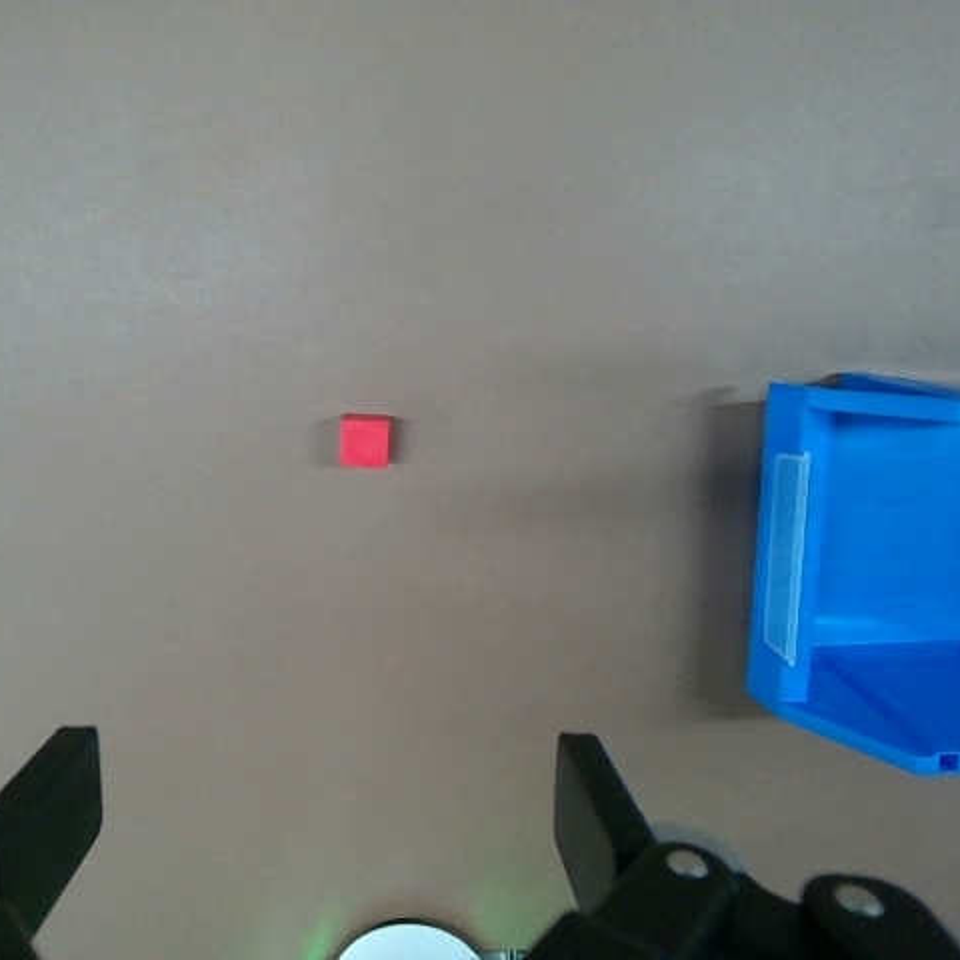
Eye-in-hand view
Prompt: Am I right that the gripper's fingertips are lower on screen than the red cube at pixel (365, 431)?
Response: yes

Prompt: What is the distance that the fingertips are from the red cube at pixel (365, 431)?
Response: 41.3 cm

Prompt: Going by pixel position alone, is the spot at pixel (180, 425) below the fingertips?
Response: no

